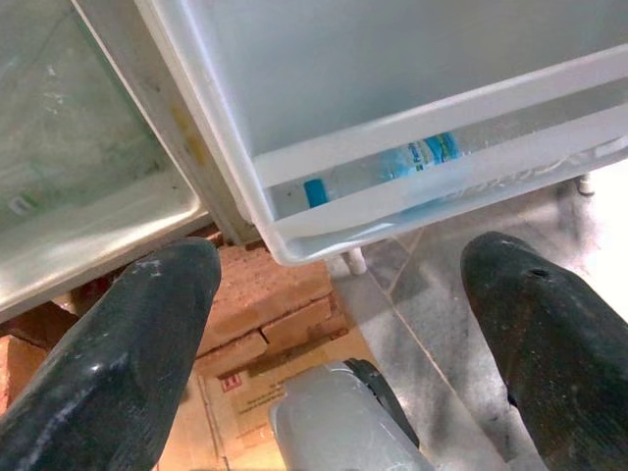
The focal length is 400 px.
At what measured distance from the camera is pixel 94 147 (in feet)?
1.466

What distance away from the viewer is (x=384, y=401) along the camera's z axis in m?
0.241

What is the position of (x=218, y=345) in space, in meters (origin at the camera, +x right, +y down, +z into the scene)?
(-0.122, 0.139, 0.495)

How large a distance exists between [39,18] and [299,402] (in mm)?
369

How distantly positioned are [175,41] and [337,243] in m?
0.199

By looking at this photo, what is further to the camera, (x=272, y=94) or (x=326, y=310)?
(x=326, y=310)

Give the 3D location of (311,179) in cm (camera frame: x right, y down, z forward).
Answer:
(-0.4, -4.1, 29.6)

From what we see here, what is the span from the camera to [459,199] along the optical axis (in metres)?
0.331

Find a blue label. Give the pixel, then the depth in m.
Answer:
[392, 168], 0.305 m

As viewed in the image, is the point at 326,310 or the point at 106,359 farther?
the point at 326,310

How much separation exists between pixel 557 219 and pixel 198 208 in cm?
62.1

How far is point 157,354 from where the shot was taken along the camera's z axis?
6.5 cm

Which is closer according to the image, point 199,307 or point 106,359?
point 106,359

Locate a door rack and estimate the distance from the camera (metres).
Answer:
[412,187], 0.307 metres

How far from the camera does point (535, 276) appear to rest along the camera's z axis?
0.075m

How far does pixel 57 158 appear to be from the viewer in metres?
0.436

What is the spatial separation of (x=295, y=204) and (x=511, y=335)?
0.233 metres

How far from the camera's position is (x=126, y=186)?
19.33 inches

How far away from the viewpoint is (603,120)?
0.310m
